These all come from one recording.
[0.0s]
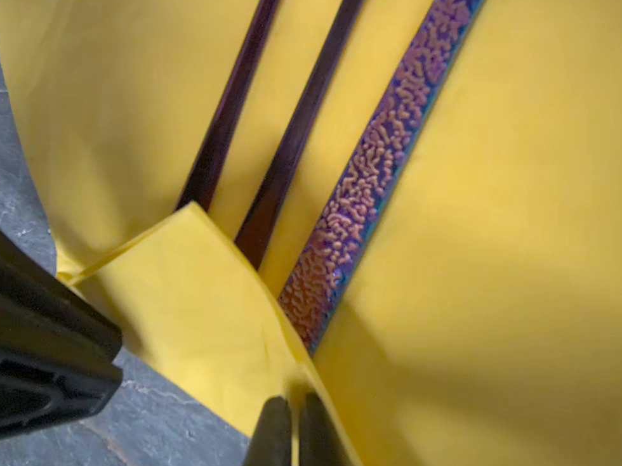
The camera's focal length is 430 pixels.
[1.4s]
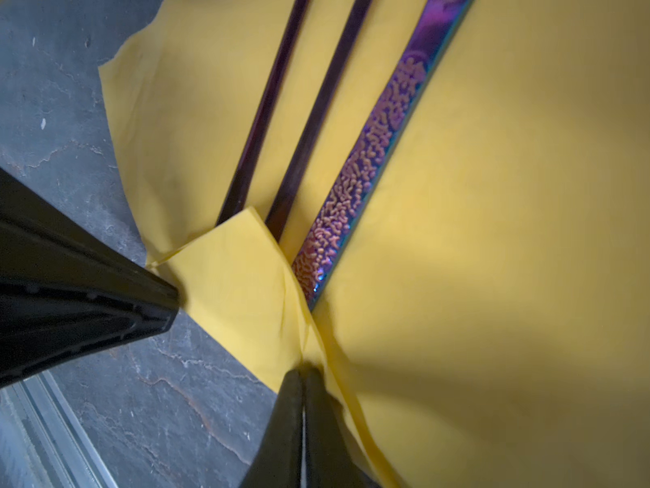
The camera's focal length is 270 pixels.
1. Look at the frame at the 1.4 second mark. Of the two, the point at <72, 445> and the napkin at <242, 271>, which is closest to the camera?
napkin at <242, 271>
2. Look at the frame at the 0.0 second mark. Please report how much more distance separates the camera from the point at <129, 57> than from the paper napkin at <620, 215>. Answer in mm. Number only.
39
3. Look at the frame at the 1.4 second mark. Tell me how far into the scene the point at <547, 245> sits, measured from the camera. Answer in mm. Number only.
68
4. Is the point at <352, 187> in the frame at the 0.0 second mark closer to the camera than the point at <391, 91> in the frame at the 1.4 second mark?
no
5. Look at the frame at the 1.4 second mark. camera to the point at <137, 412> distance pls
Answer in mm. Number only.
146
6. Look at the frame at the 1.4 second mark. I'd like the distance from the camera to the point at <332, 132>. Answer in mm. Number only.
87
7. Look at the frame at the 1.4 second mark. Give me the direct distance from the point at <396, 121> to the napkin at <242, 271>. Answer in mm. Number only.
70
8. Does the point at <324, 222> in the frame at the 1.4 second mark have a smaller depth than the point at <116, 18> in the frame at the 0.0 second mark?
yes
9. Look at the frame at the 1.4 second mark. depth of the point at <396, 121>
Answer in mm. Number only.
77
